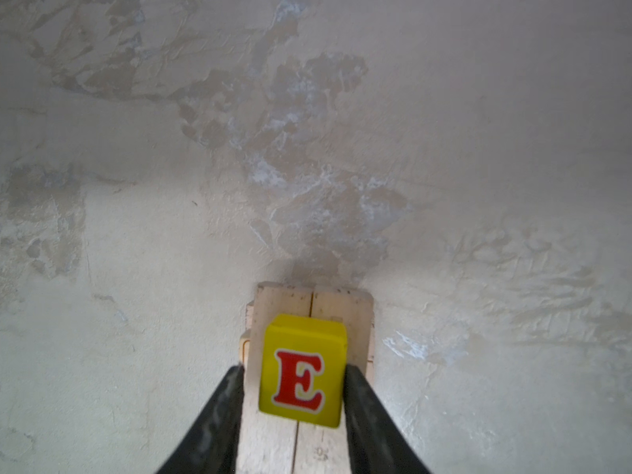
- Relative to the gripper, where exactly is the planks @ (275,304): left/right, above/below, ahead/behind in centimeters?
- left 0.6 centimeters, up 1.1 centimeters and forward 2.7 centimeters
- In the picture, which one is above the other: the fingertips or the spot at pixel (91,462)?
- the fingertips
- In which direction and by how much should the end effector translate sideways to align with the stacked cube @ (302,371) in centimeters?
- right 0.4 centimeters
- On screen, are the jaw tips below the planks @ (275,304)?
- yes
